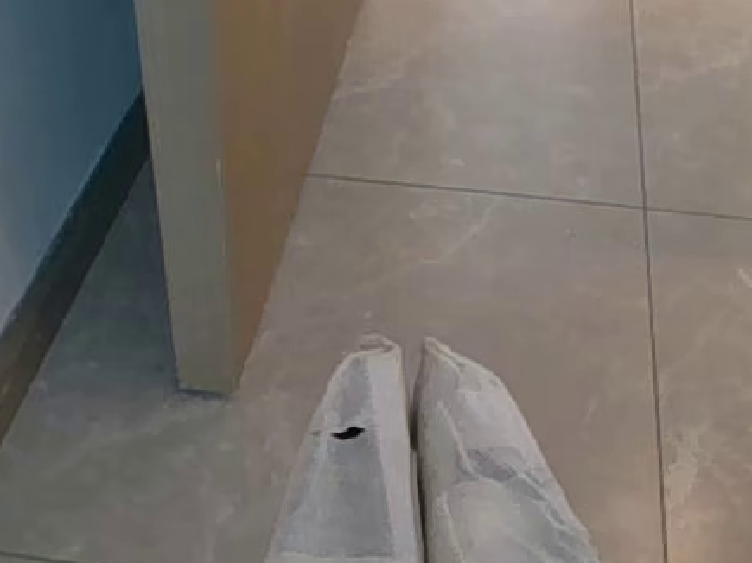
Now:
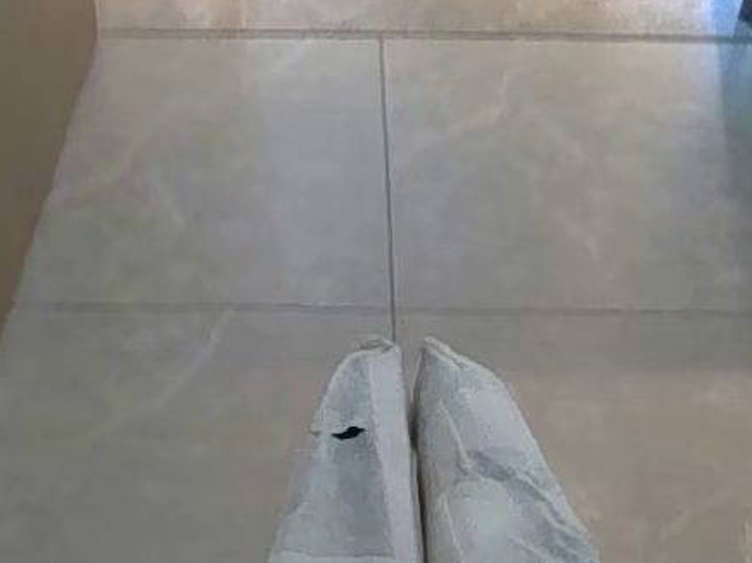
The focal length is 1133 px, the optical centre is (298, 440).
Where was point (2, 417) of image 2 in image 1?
[303, 260]
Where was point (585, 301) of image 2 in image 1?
out of view
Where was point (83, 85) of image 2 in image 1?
[359, 6]
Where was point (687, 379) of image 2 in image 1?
out of view
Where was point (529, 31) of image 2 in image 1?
out of view
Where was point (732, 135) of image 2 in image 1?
out of view
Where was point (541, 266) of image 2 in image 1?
out of view
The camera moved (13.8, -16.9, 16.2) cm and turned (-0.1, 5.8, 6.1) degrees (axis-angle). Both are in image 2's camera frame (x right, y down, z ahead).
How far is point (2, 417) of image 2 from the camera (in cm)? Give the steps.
Match in image 1: (303, 260)
Lens distortion: small
Without the rotation = (303, 260) rotated by (0.1, -5.8, -6.1) degrees = (169, 264)
Shift in x = 169 − 2 = 167 px
Pixels from centre = 169 − 298 = -129 px
Depth = (focal length × move right − pixels from centre × move ahead) ÷ shift = (1133 × 13.8 − (-129) × 16.2) ÷ 167 = (15635.4 − (-2089.8)) ÷ 167 = 17725.2 ÷ 167 = 106.1 cm
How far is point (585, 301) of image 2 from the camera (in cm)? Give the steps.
Match in image 1: out of view, so can't triangulate
Depth ≈ 117.7 cm
